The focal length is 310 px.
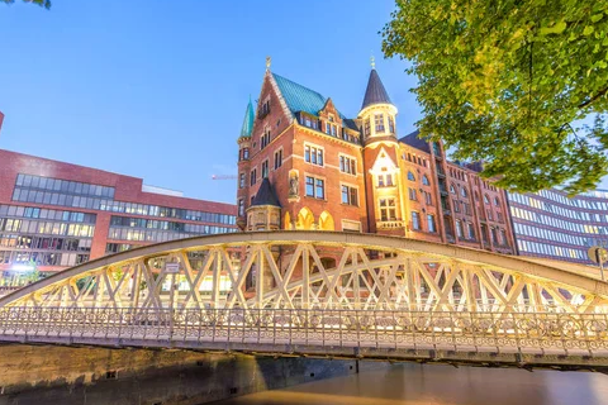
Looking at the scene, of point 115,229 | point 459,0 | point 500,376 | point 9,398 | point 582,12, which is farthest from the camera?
point 115,229

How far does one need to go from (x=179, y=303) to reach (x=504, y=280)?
1450 cm

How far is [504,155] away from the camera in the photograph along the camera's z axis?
9289 millimetres

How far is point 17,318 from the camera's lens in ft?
39.5

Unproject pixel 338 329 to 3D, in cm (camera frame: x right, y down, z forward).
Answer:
(103, 391, 928)

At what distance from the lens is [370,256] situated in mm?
27998

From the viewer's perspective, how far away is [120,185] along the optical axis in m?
63.5

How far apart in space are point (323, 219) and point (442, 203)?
18.8m

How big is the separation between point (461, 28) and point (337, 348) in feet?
31.1

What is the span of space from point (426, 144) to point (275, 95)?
2020 centimetres

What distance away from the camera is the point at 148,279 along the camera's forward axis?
525 inches

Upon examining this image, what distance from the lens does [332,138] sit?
30.2 metres

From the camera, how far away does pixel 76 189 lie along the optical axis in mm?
59781

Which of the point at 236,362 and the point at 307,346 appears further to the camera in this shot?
the point at 236,362

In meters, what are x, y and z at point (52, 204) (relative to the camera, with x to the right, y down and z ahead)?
(-49.04, 0.43, 56.99)

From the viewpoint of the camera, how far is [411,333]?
935 centimetres

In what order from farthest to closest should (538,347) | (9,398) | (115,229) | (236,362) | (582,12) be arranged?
(115,229), (236,362), (9,398), (538,347), (582,12)

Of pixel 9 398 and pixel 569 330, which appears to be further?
pixel 9 398

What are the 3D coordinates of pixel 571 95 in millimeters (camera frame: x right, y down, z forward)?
(5961, -2375, 7294)

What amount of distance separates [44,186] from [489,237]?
7798 centimetres

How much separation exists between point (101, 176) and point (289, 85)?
50.5m

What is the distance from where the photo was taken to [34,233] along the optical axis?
54722 mm

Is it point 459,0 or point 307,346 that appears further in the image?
point 307,346
